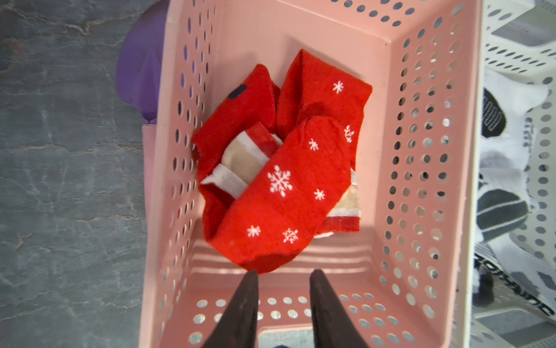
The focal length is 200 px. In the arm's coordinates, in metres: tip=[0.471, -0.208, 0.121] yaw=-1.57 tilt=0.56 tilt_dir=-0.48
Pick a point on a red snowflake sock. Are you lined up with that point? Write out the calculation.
Red snowflake sock: at (271, 222)
Where the gripper would land: (258, 242)
Offset right in the image ≈ 0.010 m
Offset up in the image ≈ 0.014 m
Image right, in the arm's axes = (cos(yaw), sin(yaw)) = (cos(-1.57), sin(-1.57)) = (0.001, -1.000)
Image up, in the arm's axes = (-sin(yaw), cos(yaw)) = (1.000, 0.001)
Move = offset right * image right + offset up * image up = 0.010 * (0.001, -1.000) + 0.014 * (1.000, 0.001) = (0.014, -0.010) m
New position = tip + move = (0.471, -0.208) + (0.014, -0.010) = (0.485, -0.218) m
Length of the move = sqrt(0.014^2 + (-0.010)^2) = 0.017 m
Lined up (within 0.02 m)? 0.017 < 0.02, so yes
